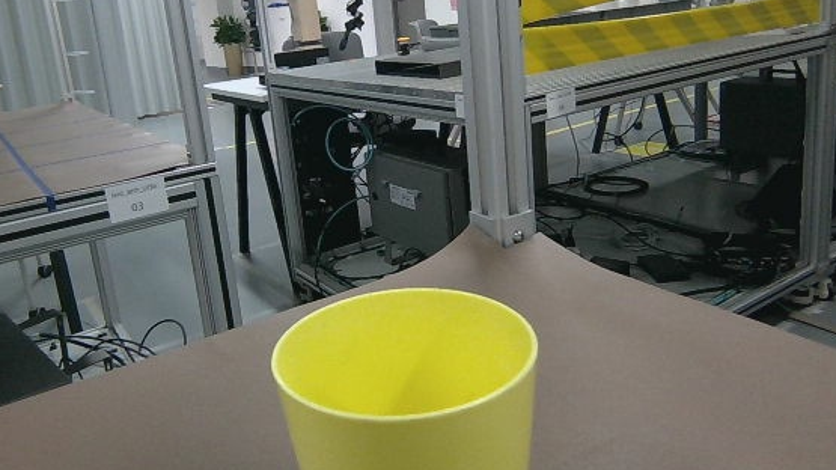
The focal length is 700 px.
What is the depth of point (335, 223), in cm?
258.2
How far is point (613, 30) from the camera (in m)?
1.50
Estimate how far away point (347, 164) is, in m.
2.54
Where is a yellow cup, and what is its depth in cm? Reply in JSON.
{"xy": [405, 384], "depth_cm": 24.2}
